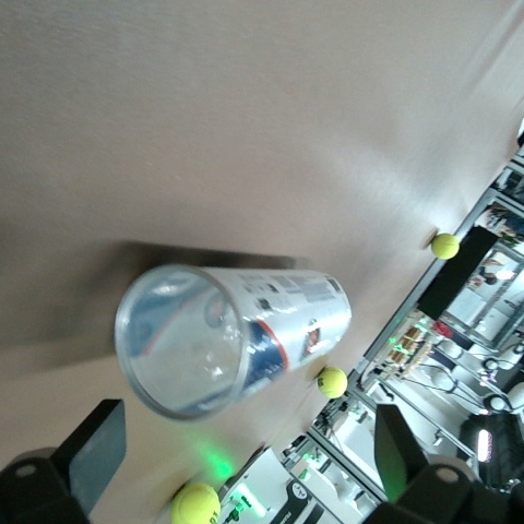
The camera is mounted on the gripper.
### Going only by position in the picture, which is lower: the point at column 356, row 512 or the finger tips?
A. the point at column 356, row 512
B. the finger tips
A

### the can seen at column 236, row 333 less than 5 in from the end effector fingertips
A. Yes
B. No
A

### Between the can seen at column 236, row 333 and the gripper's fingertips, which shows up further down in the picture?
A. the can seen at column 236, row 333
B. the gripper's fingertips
B

